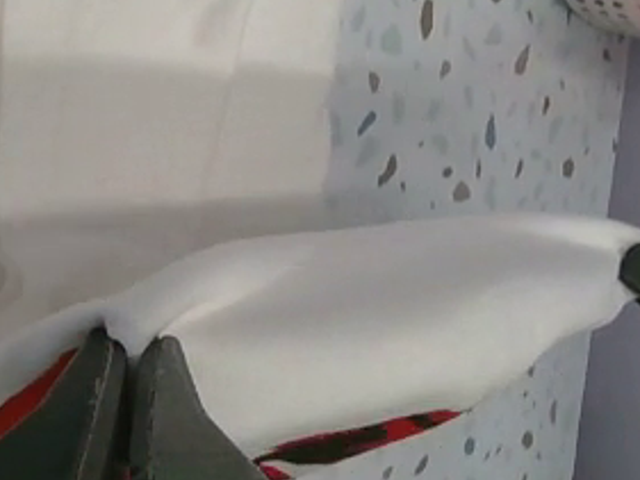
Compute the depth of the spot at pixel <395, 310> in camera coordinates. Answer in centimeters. 22.5 cm.
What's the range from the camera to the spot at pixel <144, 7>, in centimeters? 30.8 cm.
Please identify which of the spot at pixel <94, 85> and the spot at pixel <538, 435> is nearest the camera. The spot at pixel <94, 85>.
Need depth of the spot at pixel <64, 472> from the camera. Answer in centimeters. 8.4 cm.
